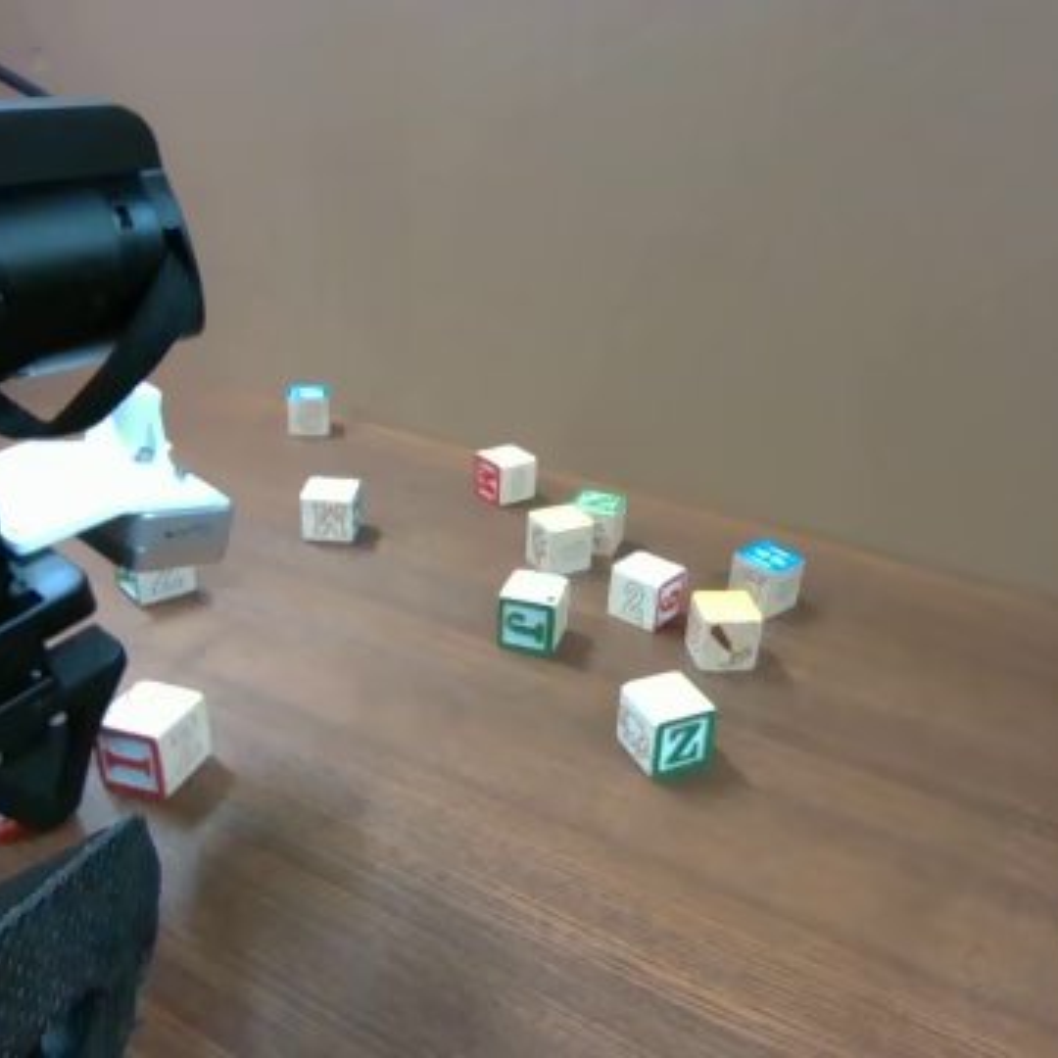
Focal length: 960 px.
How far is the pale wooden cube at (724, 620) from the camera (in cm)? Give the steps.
Real size: about 4.0 cm
Edges: (724, 592), (724, 671)
Apparent size = 671 - 592 = 79 px
Distance = focal length * real size / apparent size = 960 * 4.0 / 79 = 48.6 cm
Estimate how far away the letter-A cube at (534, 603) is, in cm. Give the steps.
Real size: about 4.0 cm
Edges: (526, 653), (539, 575)
Apparent size = sqrt((539 - 526)^2 + (653 - 575)^2) = 79 px
Distance = focal length * real size / apparent size = 960 * 4.0 / 79 = 48.6 cm
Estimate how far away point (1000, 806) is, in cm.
40.4
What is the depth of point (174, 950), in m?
0.300
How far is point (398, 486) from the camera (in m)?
0.655
